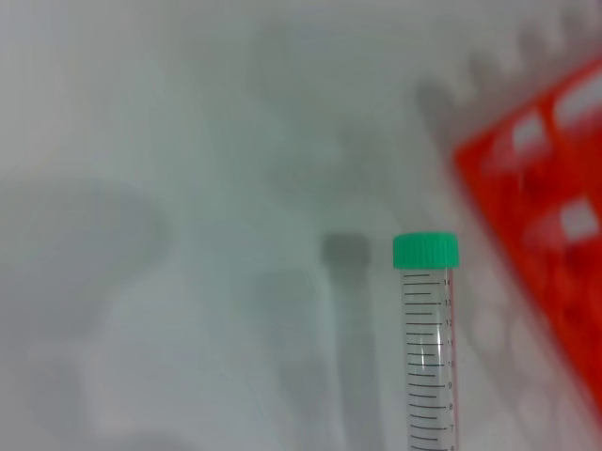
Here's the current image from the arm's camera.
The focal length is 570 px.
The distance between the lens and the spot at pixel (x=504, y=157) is 9 in.
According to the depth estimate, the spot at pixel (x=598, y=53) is 12 in from the camera.
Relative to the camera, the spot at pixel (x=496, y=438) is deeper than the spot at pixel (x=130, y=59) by 1 in.
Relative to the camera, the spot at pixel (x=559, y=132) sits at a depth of 8 in.
